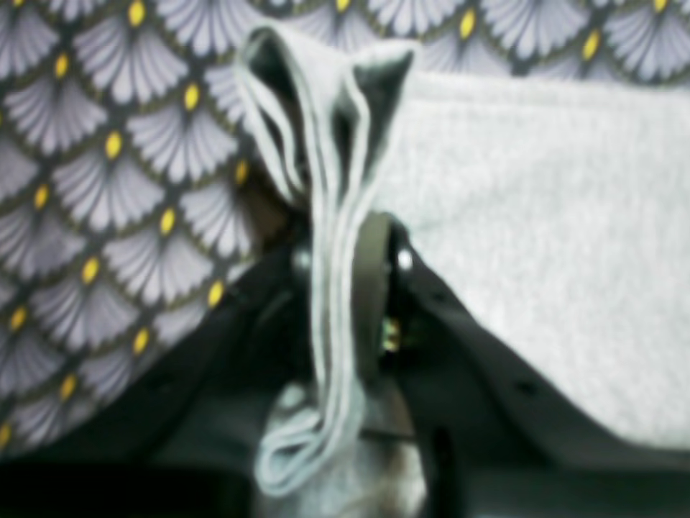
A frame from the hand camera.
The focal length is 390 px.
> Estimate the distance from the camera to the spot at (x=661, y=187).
The picture puts the spot at (x=661, y=187) at a depth of 112 mm.
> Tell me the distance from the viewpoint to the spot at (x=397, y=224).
The spot at (x=397, y=224) lies at roughly 102 mm from the camera.
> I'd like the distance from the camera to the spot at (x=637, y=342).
As far as I can tell, the spot at (x=637, y=342) is 115 mm from the camera.
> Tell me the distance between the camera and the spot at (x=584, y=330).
From the lens, the spot at (x=584, y=330) is about 115 mm away.
